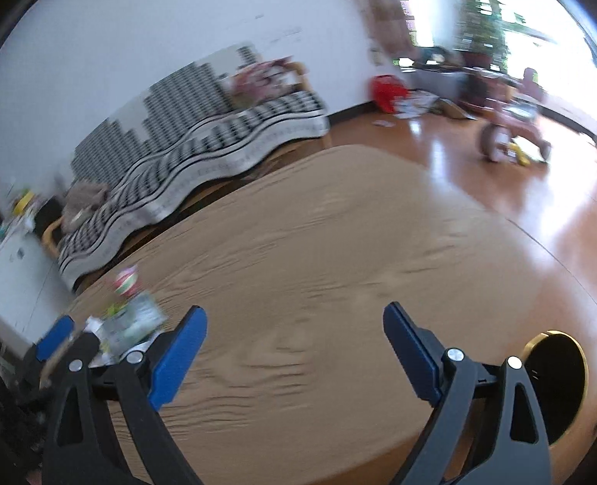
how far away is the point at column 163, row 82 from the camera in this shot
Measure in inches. 41.3 inches from the camera.
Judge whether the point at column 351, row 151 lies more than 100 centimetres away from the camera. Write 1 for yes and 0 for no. 0
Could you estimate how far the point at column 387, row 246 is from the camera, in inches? Close to 11.2 inches.
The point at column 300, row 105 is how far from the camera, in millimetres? 933 millimetres, roughly.
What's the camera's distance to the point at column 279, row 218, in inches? That's 15.4 inches.
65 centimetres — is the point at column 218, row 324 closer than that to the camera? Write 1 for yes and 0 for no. 1
